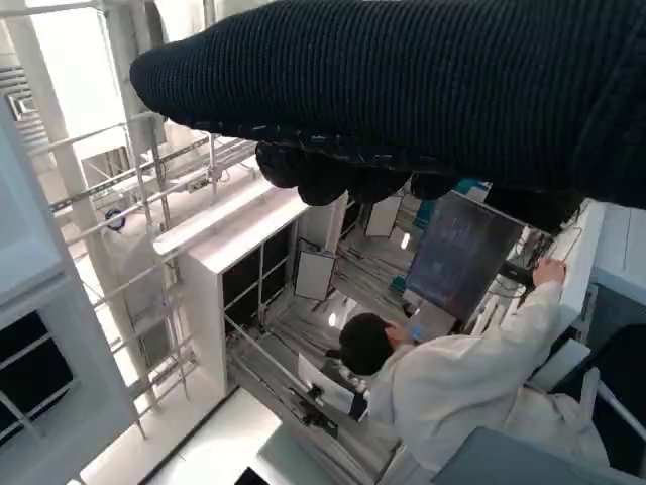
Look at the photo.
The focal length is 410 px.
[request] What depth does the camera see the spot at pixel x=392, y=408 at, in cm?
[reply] roughly 98.8 cm
